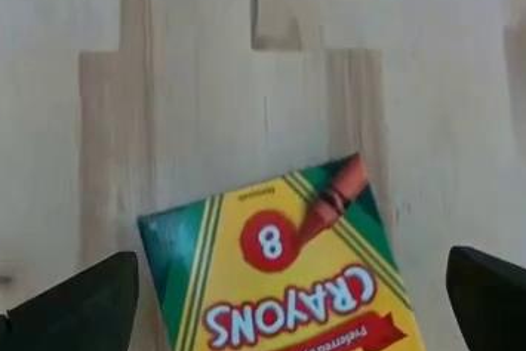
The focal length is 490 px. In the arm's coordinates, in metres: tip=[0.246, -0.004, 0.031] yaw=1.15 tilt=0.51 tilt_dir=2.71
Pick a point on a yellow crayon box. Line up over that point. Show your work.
Yellow crayon box: pixel (291, 323)
Where the gripper would land: (294, 274)
Offset right in the image: about -0.001 m
Offset up in the image: about -0.014 m
Image right, in the arm's axes = (cos(yaw), sin(yaw)) = (cos(1.15), sin(1.15)) = (0.408, 0.913)
Image up, in the arm's axes = (-sin(yaw), cos(yaw)) = (-0.913, 0.408)
Move = offset right * image right + offset up * image up = -0.001 * (0.408, 0.913) + (-0.014) * (-0.913, 0.408) = (0.012, -0.007) m
Goal = tip + move = (0.246, -0.004) + (0.012, -0.007) = (0.258, -0.011) m
Length of the move = sqrt(0.012^2 + (-0.007)^2) = 0.014 m
Lined up to begin with (within 0.02 m)? 0.014 < 0.02, so yes
